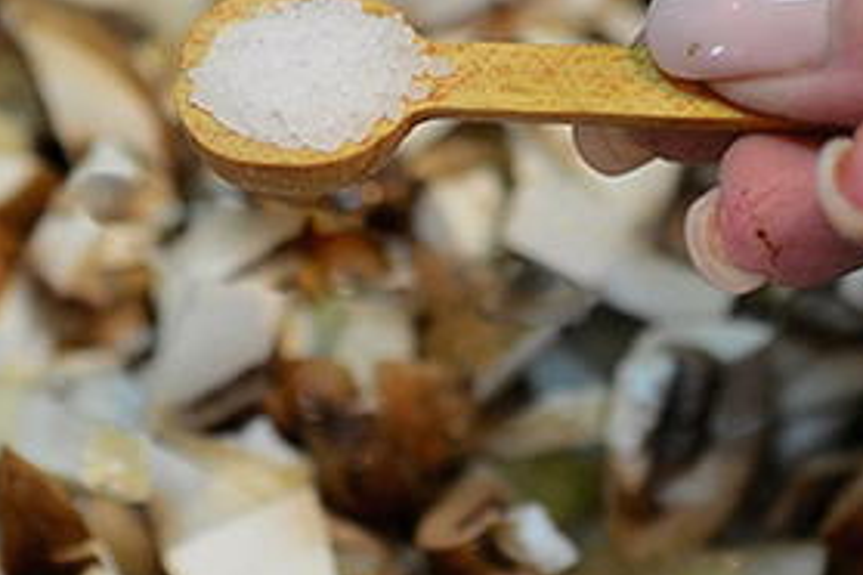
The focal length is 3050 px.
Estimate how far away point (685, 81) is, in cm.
30.1
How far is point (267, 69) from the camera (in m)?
0.311
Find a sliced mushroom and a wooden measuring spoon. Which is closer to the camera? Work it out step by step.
Sliced mushroom: at (685, 434), depth ≈ 35.5 cm
Wooden measuring spoon: at (446, 94), depth ≈ 30.7 cm
Depths: 30.7 < 35.5
Closer to the camera: wooden measuring spoon
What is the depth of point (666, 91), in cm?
30.1
